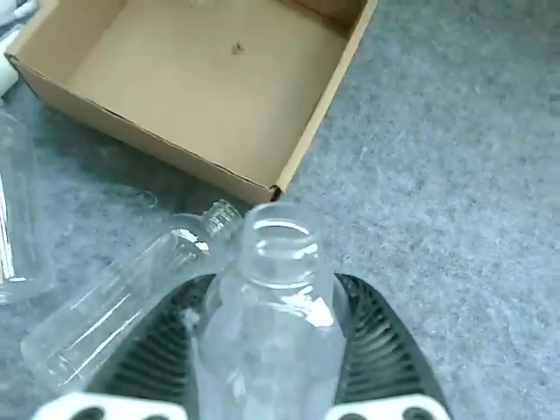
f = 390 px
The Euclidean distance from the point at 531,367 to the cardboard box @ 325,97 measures 19.6 centimeters.
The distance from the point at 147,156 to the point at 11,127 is 7.5 centimeters.
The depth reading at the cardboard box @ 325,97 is 21.2 centimeters.
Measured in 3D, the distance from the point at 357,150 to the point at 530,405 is 18.0 centimeters.
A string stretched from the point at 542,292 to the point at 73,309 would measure 27.0 centimeters.
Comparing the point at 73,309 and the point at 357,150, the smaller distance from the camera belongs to the point at 73,309.
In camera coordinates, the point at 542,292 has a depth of 24.6 centimeters.
